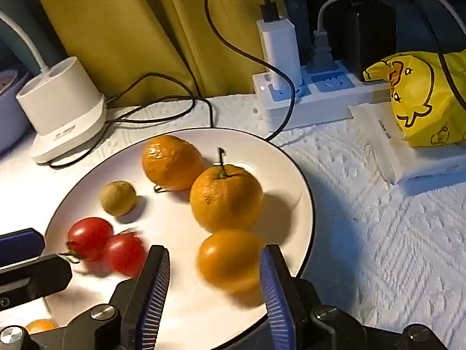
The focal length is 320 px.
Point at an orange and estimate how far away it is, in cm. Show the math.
Position in the image: (171, 163)
Endpoints: (159, 187), (183, 139)
Size in pixels = √((183 − 159)² + (187 − 139)²) = 54 px
Actual size ≈ 3.6 cm
Depth = focal length × actual size ÷ size in pixels = 320 × 3.6 ÷ 54 = 21.3 cm
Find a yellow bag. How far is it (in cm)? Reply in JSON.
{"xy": [429, 114], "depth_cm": 16.9}
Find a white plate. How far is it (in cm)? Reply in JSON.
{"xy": [202, 319], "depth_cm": 15.3}
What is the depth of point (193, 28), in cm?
28.9
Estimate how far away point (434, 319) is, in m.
0.121
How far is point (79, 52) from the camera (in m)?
0.332
